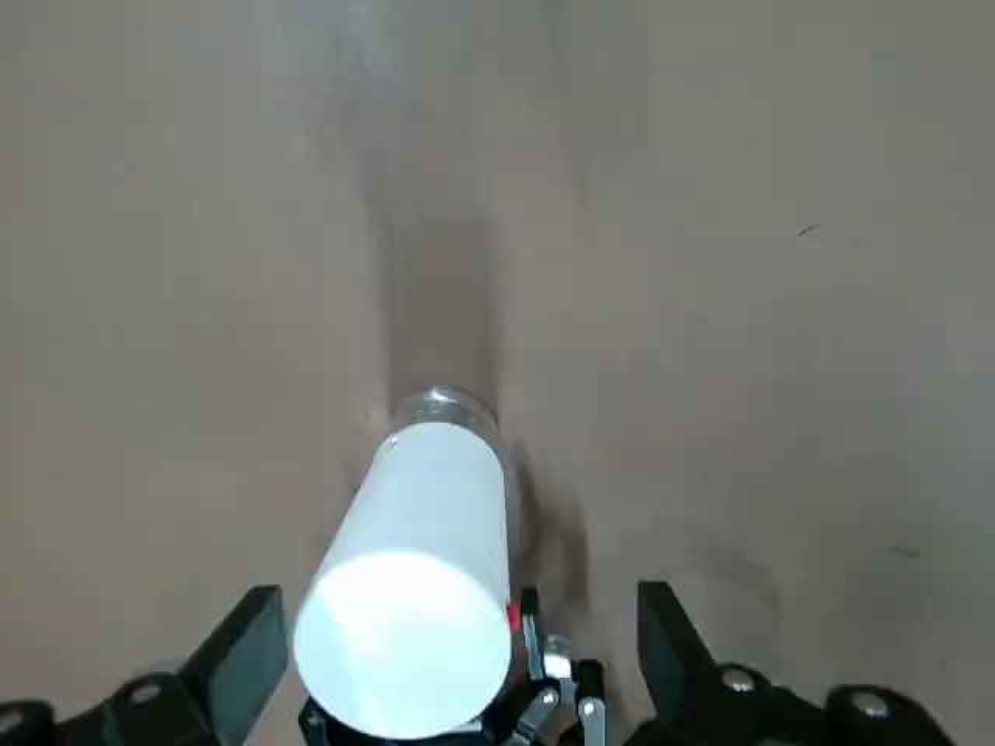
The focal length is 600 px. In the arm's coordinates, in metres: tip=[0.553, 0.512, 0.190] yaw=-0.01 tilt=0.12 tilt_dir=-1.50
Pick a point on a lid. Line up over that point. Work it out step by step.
Lid: pixel (412, 622)
Where the gripper would land: (468, 566)
Error right in the picture ≈ -0.014 m
Error up in the picture ≈ -0.010 m
Picture right, in the arm's axes = (cos(yaw), sin(yaw)) = (cos(-0.01), sin(-0.01)) = (1.000, -0.010)
Picture up, in the arm's axes = (-sin(yaw), cos(yaw)) = (0.010, 1.000)
Move = error right * picture right + error up * picture up = -0.014 * (1.000, -0.010) + (-0.010) * (0.010, 1.000) = (-0.014, -0.010) m
Goal = tip + move = (0.553, 0.512) + (-0.014, -0.010) = (0.539, 0.502) m
Distance to move = sqrt((-0.014)^2 + (-0.010)^2) = 0.017 m
Already lined up (within 0.02 m)? 0.017 < 0.02, so yes
